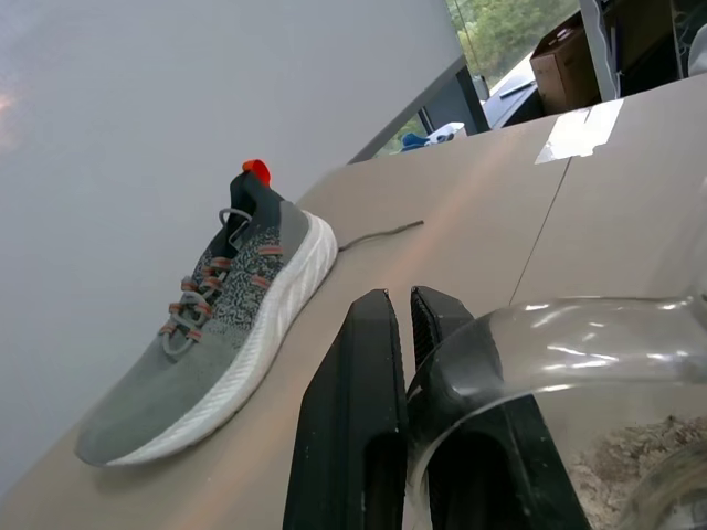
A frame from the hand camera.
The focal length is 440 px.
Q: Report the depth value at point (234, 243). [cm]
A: It's roughly 38.8 centimetres from the lens.
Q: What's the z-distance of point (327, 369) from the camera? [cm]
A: Depth: 7.2 centimetres.
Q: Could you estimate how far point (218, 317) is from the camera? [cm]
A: Looks like 32.6 centimetres.
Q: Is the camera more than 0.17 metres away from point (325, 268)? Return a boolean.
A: true
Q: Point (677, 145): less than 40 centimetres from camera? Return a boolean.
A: true
